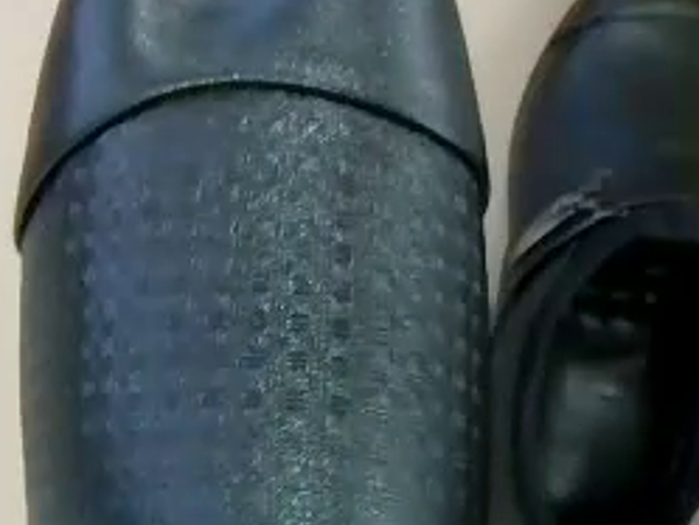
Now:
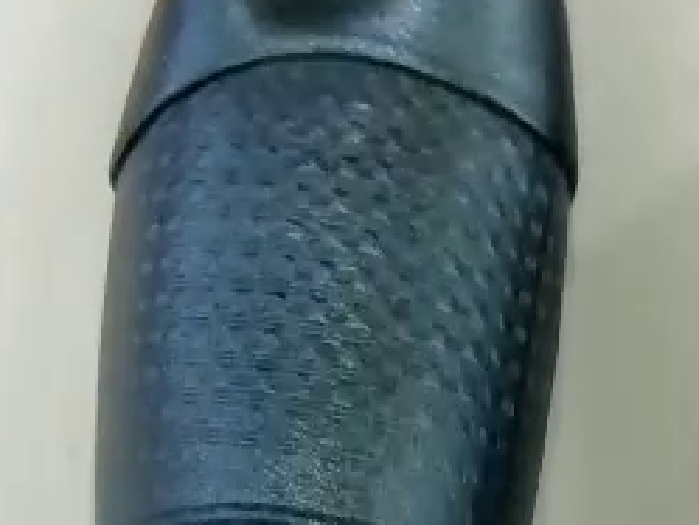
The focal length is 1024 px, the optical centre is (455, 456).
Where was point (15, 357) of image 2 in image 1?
out of view
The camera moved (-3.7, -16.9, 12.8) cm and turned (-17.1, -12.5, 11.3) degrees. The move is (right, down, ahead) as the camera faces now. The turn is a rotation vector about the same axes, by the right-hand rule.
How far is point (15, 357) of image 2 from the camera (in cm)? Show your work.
Same point in image 1: out of view, so can't triangulate
Depth by eye ≈ 21.5 cm
